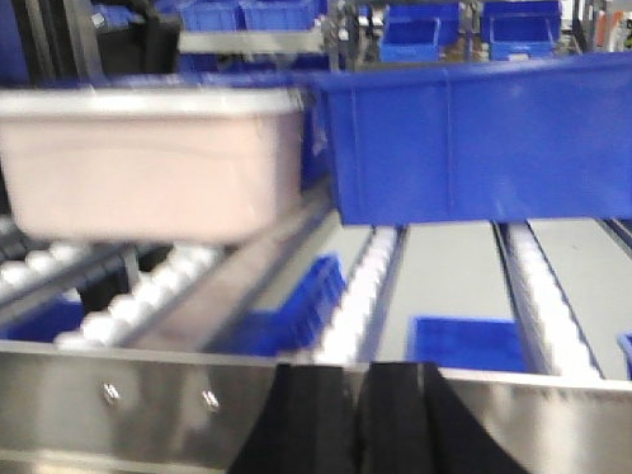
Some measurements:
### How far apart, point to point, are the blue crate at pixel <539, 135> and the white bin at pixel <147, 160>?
388 mm.

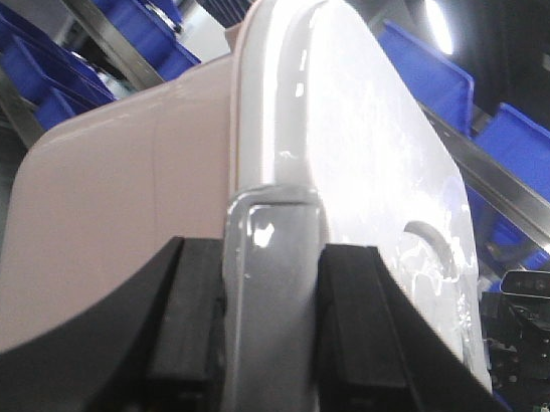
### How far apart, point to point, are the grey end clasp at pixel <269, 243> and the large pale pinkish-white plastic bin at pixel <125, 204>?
118 mm.

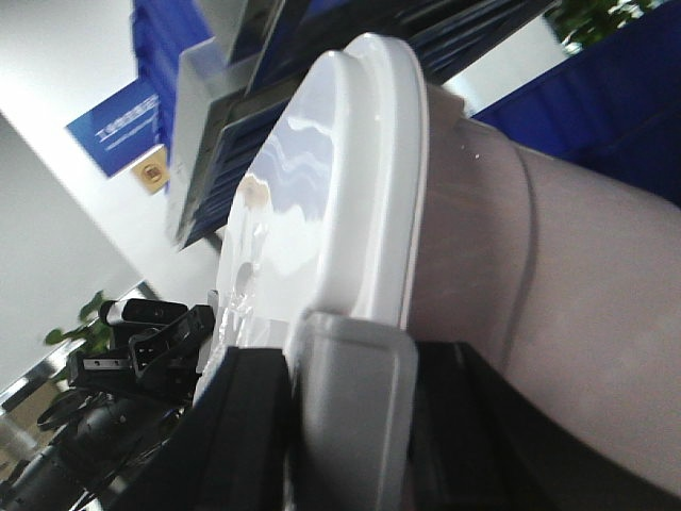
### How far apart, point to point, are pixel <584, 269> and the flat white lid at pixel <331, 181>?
94 mm.

